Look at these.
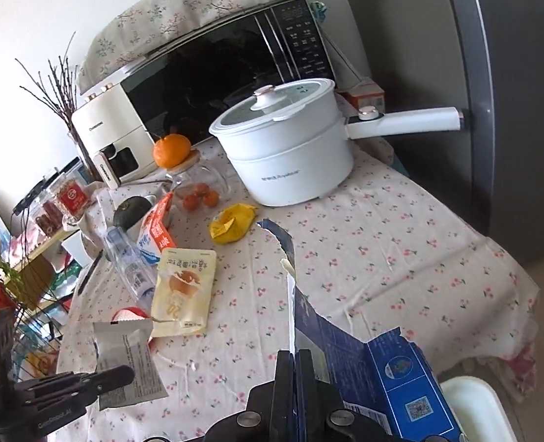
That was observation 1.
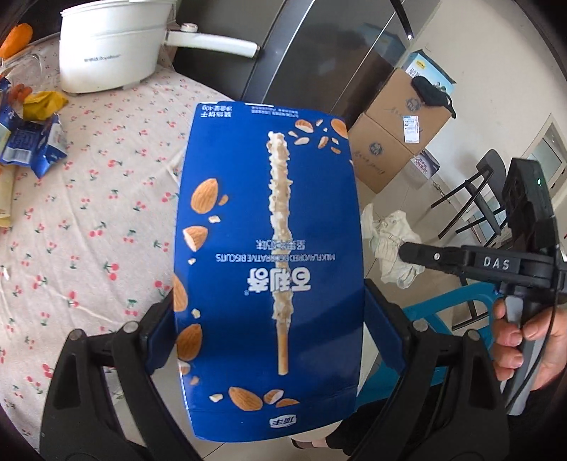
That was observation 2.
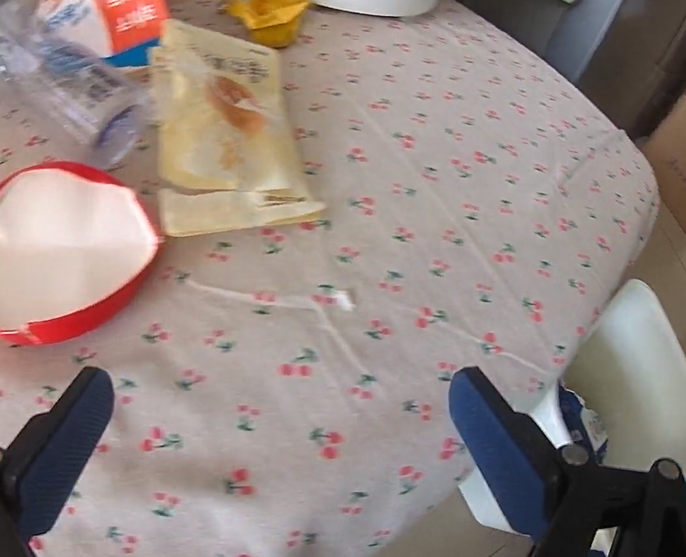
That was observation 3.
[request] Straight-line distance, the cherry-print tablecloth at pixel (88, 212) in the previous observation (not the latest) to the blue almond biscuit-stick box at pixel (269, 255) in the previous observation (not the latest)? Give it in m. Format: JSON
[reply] {"value_m": 0.172}
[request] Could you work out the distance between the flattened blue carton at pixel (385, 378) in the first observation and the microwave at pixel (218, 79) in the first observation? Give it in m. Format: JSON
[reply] {"value_m": 0.658}
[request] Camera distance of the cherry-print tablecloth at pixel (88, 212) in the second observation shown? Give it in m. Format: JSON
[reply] {"value_m": 0.141}
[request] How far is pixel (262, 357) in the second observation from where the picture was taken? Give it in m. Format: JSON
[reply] {"value_m": 0.078}
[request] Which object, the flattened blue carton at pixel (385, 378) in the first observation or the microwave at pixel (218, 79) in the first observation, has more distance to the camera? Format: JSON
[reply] {"value": "microwave"}
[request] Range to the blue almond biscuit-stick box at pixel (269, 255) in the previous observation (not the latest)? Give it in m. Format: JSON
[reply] {"value_m": 0.089}
